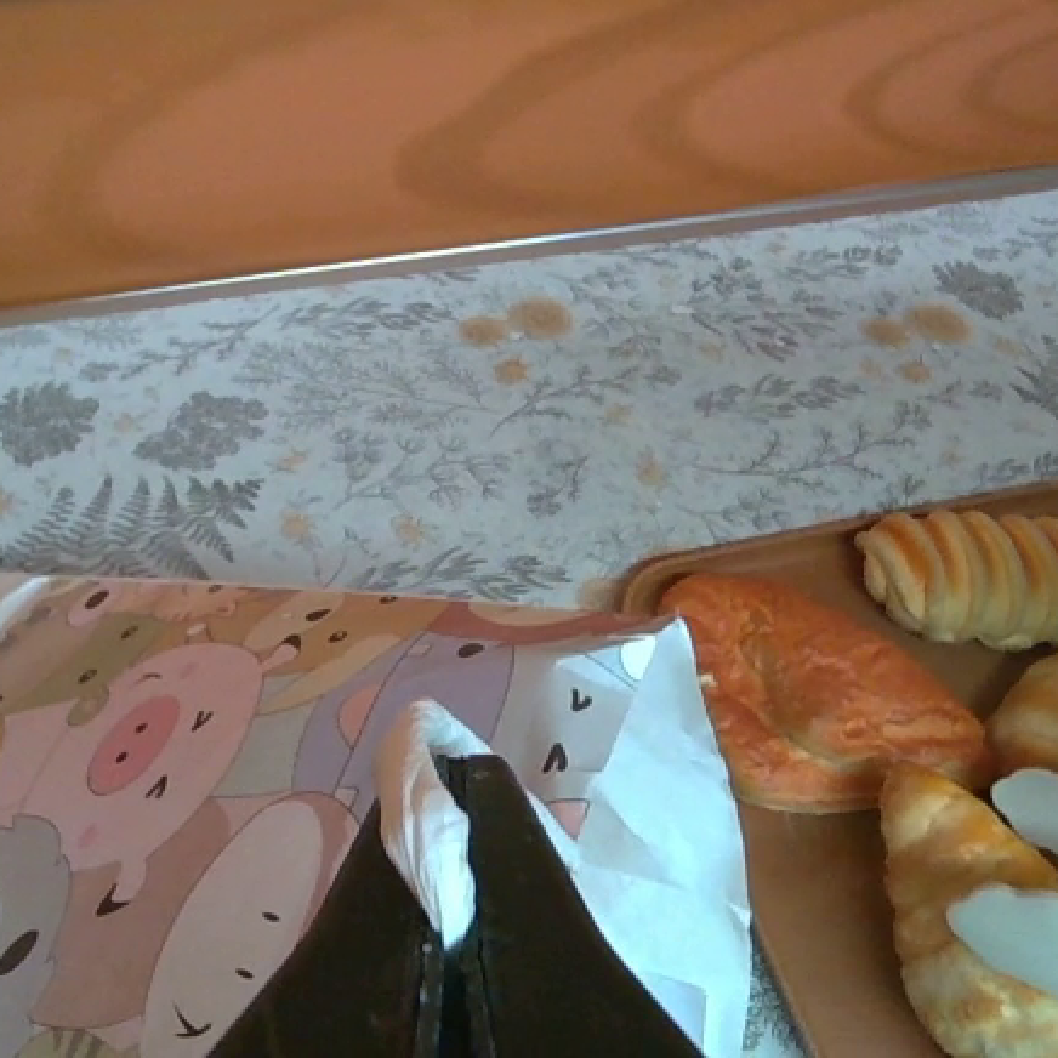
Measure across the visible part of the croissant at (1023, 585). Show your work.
Real span ≈ 6.2 cm
Opposite edges: (1019, 648), (1028, 517)
Span in pixels = √((1028 − 1019)² + (648 − 517)²) = 131 px
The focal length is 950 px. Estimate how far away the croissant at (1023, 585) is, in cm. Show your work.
Depth = focal length × real span ÷ span in pixels = 950 × 6.2 ÷ 131 = 45.0 cm
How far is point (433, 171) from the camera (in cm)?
62.6
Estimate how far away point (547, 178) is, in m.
0.654
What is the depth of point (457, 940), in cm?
6.1
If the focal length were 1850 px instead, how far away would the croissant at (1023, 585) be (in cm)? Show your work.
Depth = focal length × real span ÷ span in pixels = 1850 × 6.2 ÷ 131 = 87.6 cm
